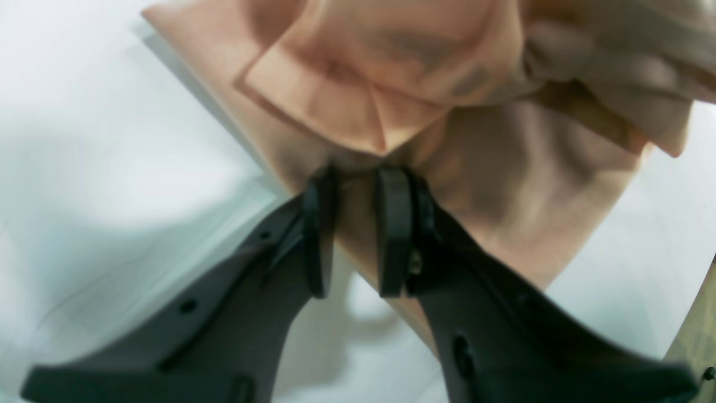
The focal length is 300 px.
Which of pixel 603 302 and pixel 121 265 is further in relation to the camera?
pixel 603 302

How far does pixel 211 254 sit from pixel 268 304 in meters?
0.05

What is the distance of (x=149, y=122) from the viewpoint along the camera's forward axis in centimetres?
10.2

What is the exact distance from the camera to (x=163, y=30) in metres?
0.10

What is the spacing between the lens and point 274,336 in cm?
8.2

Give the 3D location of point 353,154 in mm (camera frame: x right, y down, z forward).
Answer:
(-4, -19, 113)

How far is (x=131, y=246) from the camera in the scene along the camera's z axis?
0.335ft

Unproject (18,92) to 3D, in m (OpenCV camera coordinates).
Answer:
(-0.109, -0.035, 0.093)

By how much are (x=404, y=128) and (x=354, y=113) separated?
1.9 cm

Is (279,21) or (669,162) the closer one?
(279,21)

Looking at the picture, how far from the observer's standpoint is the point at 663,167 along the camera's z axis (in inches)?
6.80

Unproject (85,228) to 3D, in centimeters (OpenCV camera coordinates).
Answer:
(-9.1, 0.8, 9.8)

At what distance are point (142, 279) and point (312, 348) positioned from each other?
6.6 cm

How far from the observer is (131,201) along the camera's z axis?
102 mm

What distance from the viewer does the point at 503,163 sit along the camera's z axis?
0.417 ft

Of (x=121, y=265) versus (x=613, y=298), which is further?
(x=613, y=298)

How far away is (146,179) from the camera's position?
10.3 cm

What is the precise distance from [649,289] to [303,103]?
0.21 m

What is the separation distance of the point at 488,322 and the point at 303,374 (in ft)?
0.28

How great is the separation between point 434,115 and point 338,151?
0.04 m

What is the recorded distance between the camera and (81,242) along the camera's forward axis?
98 millimetres
